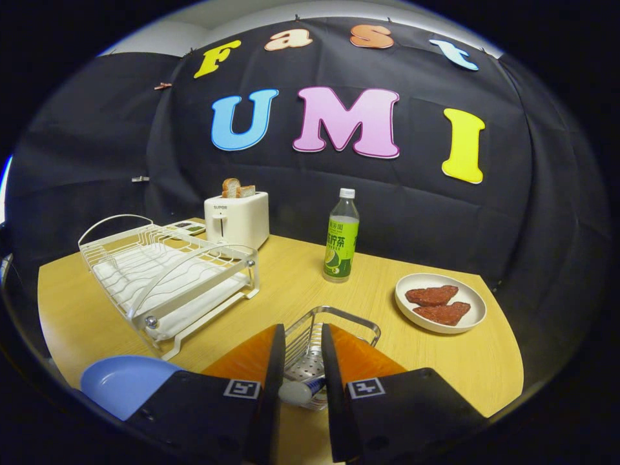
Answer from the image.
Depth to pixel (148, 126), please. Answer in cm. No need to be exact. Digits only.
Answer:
76
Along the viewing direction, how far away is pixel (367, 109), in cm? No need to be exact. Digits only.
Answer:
54
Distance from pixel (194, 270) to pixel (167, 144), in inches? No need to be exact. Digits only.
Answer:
34
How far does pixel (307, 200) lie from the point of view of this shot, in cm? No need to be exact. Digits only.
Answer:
68
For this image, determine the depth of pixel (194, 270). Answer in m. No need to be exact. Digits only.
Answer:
0.40
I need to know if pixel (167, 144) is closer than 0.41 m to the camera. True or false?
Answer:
False.
